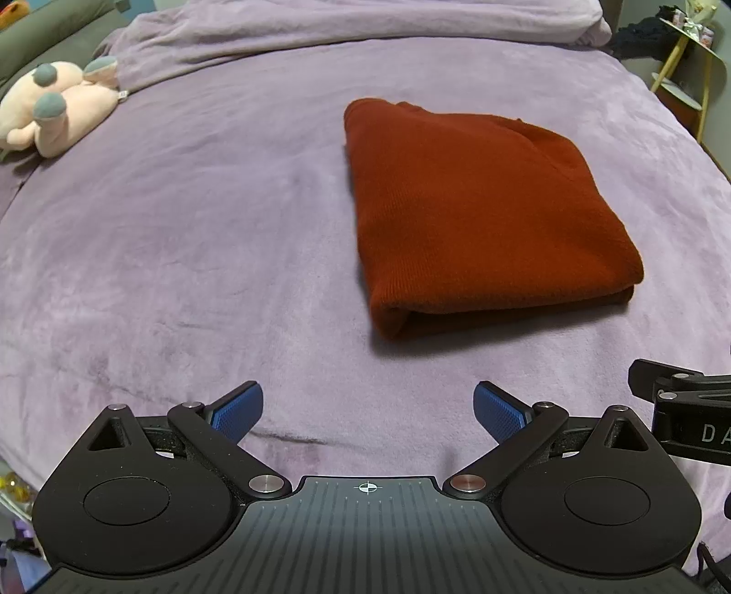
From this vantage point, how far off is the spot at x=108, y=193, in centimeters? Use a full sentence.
The spot at x=108, y=193 is at a depth of 37.8 cm.
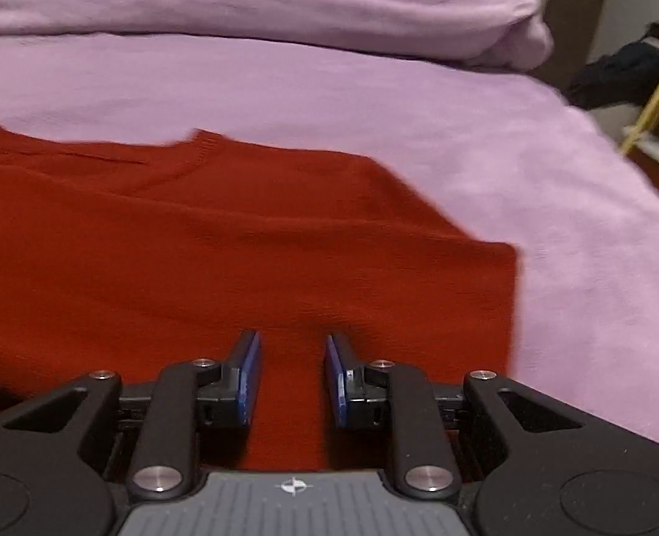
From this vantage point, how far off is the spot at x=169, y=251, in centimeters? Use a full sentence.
The spot at x=169, y=251 is at a depth of 18.0 cm.
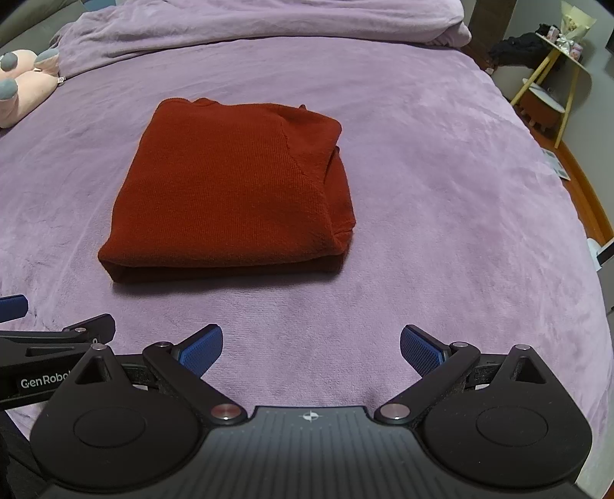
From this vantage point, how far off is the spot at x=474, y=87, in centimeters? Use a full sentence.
The spot at x=474, y=87 is at a depth of 50.5 cm.
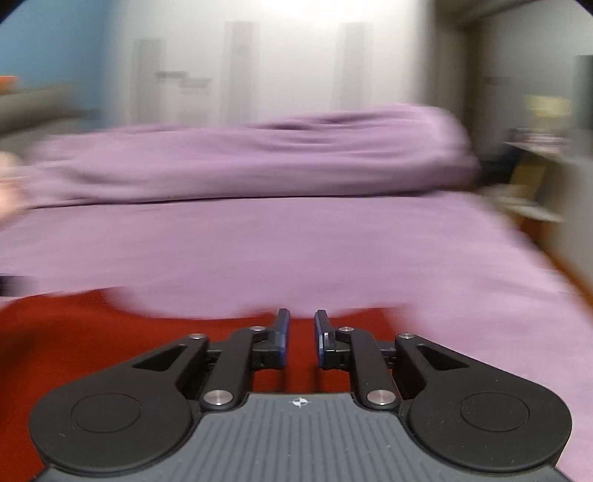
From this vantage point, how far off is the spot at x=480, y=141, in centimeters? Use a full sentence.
The spot at x=480, y=141 is at a depth of 235.8 cm.
